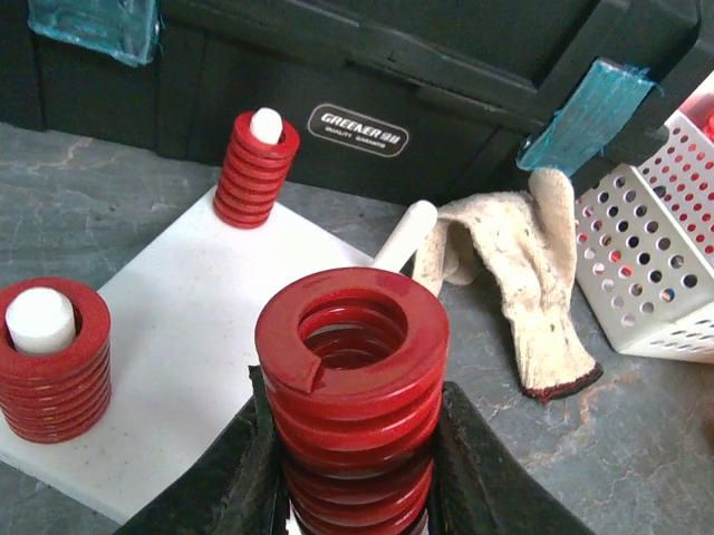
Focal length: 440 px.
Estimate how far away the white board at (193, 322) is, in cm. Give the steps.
Physical span ≈ 16.0 cm
Edges: (51, 485), (291, 212)
Span in pixels = √((291 - 51)² + (485 - 212)²) = 363 px
Depth = focal length · physical span / span in pixels = 440 · 16.0 / 363 = 19.4 cm
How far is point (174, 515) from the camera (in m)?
0.054
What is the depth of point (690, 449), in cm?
27.3
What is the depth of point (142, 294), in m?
0.183
